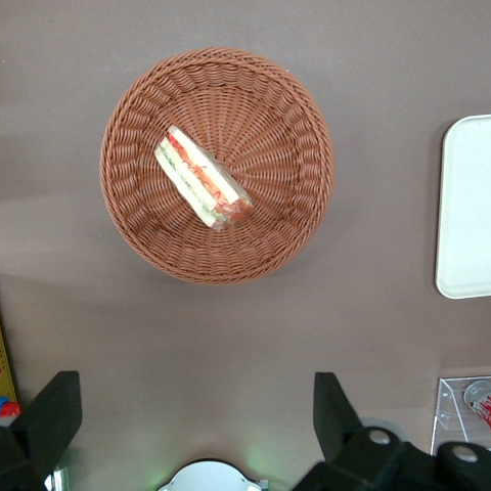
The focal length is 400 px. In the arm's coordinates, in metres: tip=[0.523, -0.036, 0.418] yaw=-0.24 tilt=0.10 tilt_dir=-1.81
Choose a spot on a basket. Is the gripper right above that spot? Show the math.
Basket: at (241, 107)
Going straight down, the gripper lands at: (217, 230)
Offset right in the image ≈ 0.032 m
Offset up in the image ≈ 0.139 m
Image right, in the arm's axes = (cos(yaw), sin(yaw)) = (cos(-0.24), sin(-0.24)) = (0.971, -0.238)
Image up, in the arm's axes = (-sin(yaw), cos(yaw)) = (0.238, 0.971)
Move = offset right × image right + offset up × image up = 0.032 × (0.971, -0.238) + 0.139 × (0.238, 0.971) = (0.064, 0.127) m
Goal = tip + move = (0.523, -0.036) + (0.064, 0.127) = (0.587, 0.091) m
Distance to move = √(0.064² + 0.127²) = 0.142 m
Lined up (within 0.02 m)? 0.142 ≥ 0.02, so no
